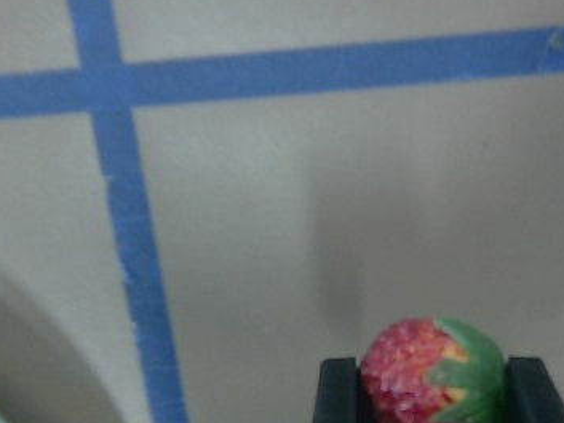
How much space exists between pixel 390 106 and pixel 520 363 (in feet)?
0.202

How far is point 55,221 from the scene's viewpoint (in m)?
0.183

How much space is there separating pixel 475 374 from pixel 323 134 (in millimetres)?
62

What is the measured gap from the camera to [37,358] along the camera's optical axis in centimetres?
19.4

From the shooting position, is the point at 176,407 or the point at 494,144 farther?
the point at 176,407

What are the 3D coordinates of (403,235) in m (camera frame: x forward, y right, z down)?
(0.171, 0.028, 0.006)

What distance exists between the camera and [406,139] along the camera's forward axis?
0.541 feet

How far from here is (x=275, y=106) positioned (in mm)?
167

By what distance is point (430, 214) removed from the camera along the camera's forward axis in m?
0.169

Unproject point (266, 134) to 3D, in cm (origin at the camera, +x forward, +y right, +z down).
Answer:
(16.9, -0.3, -1.7)

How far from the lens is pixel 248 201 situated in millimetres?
175

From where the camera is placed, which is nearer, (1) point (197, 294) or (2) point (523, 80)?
(2) point (523, 80)

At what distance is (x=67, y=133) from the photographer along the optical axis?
176 millimetres

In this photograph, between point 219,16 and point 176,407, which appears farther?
point 176,407

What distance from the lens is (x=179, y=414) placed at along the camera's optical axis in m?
0.193

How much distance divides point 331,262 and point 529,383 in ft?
0.183

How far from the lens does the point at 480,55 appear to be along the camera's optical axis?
0.516 ft

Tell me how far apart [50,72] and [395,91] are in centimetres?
7.6

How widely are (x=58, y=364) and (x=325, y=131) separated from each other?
0.293ft

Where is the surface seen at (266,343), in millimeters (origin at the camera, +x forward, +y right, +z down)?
(184, -4, 32)
